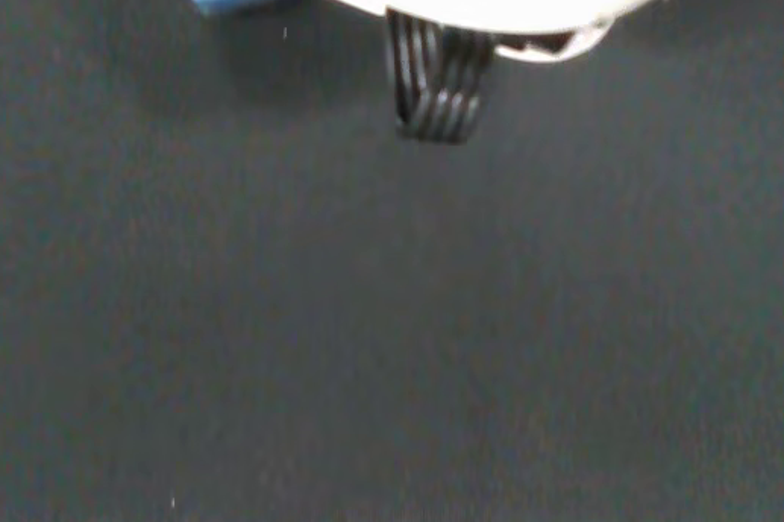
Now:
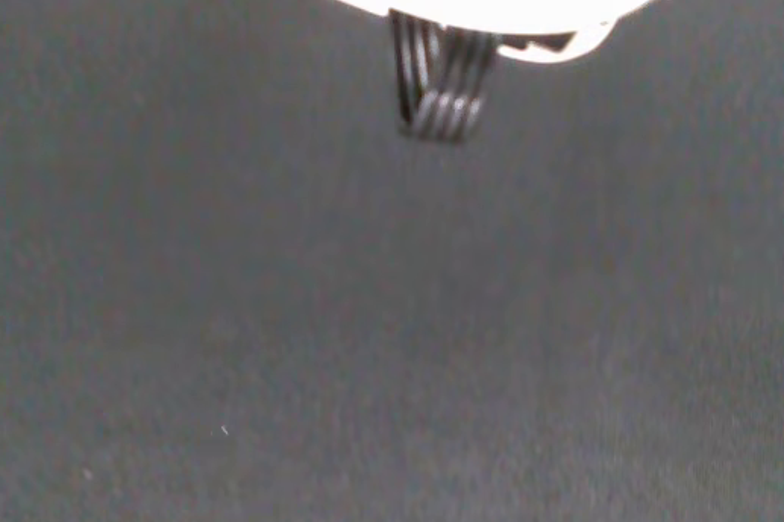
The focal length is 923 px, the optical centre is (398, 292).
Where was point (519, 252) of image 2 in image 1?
[444, 327]
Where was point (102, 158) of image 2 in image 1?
[61, 257]
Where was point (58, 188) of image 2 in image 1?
[19, 285]
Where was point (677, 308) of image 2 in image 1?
[590, 373]
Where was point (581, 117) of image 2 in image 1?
[494, 208]
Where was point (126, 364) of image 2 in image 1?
[77, 446]
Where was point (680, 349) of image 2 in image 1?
[596, 411]
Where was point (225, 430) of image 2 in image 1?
[170, 505]
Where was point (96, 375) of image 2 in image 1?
[47, 458]
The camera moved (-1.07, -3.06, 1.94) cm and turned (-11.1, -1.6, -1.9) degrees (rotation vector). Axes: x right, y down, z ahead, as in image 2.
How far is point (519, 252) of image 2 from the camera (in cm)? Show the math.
In image 1: (444, 327)
Lens distortion: small
Corrected for the turn = (444, 327) rotated by (11.1, 1.6, 1.9) degrees = (472, 149)
Parallax in y = 149 - 252 = -103 px
Pixels from centre = 149 - 292 = -143 px
Depth = (focal length * move down - pixels from centre * move ahead) / parallax = (923 * (-3.06) - (-143) * 1.94) / (-103) = (-2824.38 - (-277.42)) / (-103) = -2546.96 / (-103) = 24.7 cm
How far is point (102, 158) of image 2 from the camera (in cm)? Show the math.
In image 1: (61, 257)
Lens distortion: small
Corrected for the turn = (61, 257) rotated by (11.1, 1.6, 1.9) degrees = (85, 64)
Parallax in y = 64 - 158 = -94 px
Pixels from centre = 64 - 292 = -228 px
Depth = (focal length * move down - pixels from centre * move ahead) / parallax = (923 * (-3.06) - (-228) * 1.94) / (-94) = (-2824.38 - (-442.32)) / (-94) = -2382.06 / (-94) = 25.3 cm
